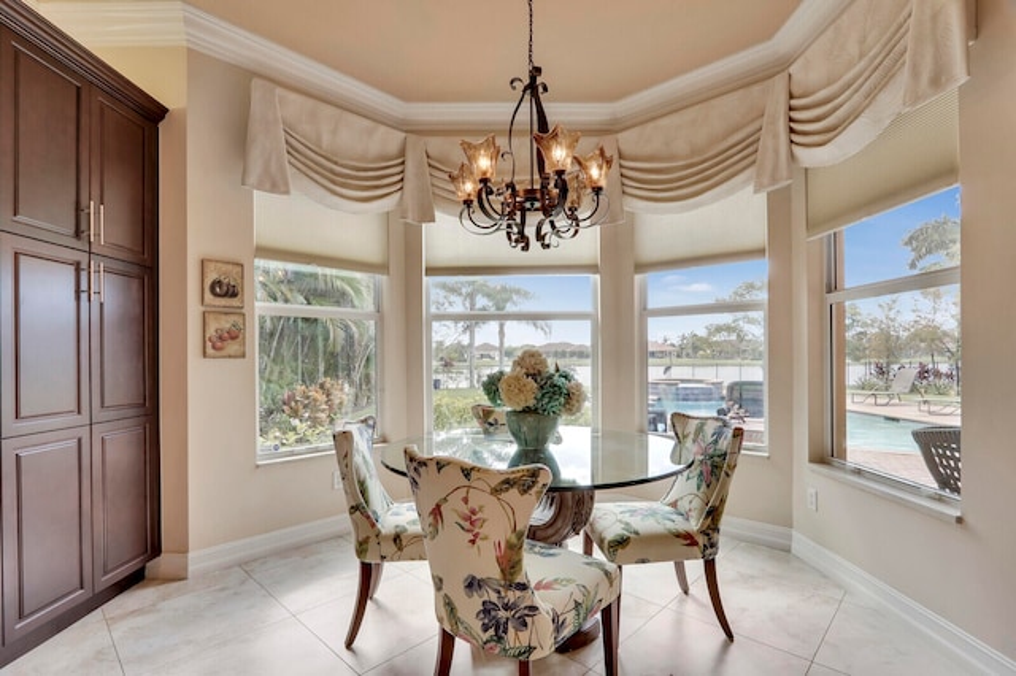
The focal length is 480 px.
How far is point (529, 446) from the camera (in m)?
2.070
